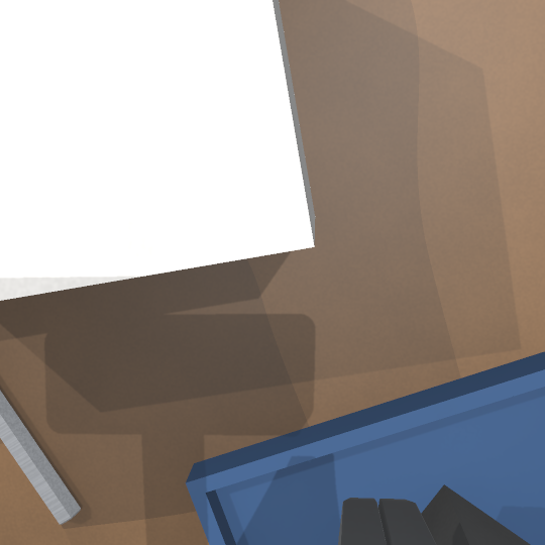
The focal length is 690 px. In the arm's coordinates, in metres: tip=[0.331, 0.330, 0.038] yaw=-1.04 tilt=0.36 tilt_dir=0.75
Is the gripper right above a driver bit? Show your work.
Driver bit: at (0, 415)
Spot straight below the gripper: (354, 393)
Offset right in the image ≈ -0.083 m
Offset up in the image ≈ -0.008 m
Image right, in the arm's axes = (cos(yaw), sin(yaw)) = (cos(-1.04), sin(-1.04)) = (0.506, -0.862)
Image up, in the arm's axes = (-sin(yaw), cos(yaw)) = (0.862, 0.506)
Move = offset right × image right + offset up × image up = -0.083 × (0.506, -0.862) + (-0.008) × (0.862, 0.506) = (-0.049, 0.067) m
Target = tip + move = (0.331, 0.330) + (-0.049, 0.067) = (0.282, 0.397) m
Distance to move = √((-0.049)² + 0.067²) = 0.083 m
Lined up (within 0.02 m)? 0.083 ≥ 0.02, so no
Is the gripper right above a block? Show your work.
Block: at (89, 144)
Spot straight below the gripper: (354, 393)
Offset right in the image ≈ -0.040 m
Offset up in the image ≈ 0.052 m
Image right, in the arm's axes = (cos(yaw), sin(yaw)) = (cos(-1.04), sin(-1.04)) = (0.506, -0.862)
Image up, in the arm's axes = (-sin(yaw), cos(yaw)) = (0.862, 0.506)
Move = offset right × image right + offset up × image up = -0.040 × (0.506, -0.862) + 0.052 × (0.862, 0.506) = (0.025, 0.061) m
Target = tip + move = (0.331, 0.330) + (0.025, 0.061) = (0.356, 0.391) m
Distance to move = √(0.025² + 0.061²) = 0.066 m
Lined up (within 0.02 m)? 0.066 ≥ 0.02, so no
